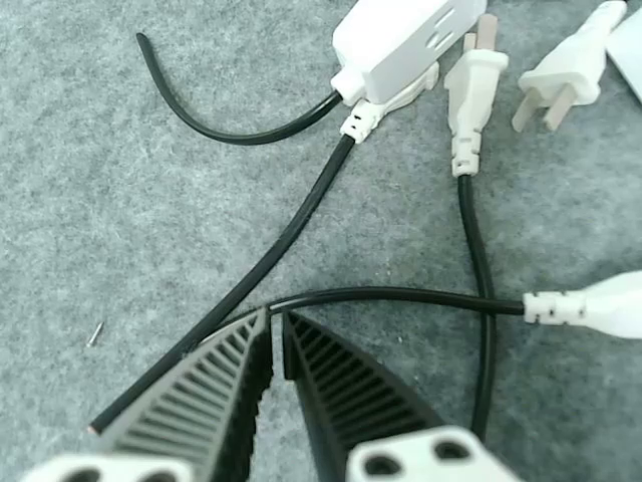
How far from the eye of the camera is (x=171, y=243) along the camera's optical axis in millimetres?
175

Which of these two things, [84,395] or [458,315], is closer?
[458,315]

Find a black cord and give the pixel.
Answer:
[381,295]

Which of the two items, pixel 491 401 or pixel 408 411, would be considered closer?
pixel 408 411

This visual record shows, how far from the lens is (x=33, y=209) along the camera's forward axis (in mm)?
192

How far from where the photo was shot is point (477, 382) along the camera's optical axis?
0.453 ft

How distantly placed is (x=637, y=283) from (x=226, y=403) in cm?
11.0

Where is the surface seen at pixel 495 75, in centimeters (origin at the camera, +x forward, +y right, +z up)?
(14.4, 5.6, 5.3)

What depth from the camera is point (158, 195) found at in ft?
0.595

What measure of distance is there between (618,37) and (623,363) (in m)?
0.101

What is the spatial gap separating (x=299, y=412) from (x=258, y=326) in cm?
4.8

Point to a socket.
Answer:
(401,41)

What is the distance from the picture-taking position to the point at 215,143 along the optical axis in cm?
18.2

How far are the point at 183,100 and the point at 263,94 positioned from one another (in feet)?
0.117

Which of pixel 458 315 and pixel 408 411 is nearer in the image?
pixel 408 411

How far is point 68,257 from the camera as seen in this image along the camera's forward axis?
0.600ft

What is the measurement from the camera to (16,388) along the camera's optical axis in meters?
0.173

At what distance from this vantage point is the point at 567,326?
139mm

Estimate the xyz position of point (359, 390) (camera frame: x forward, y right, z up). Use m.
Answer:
(0.093, 0.008, -0.030)
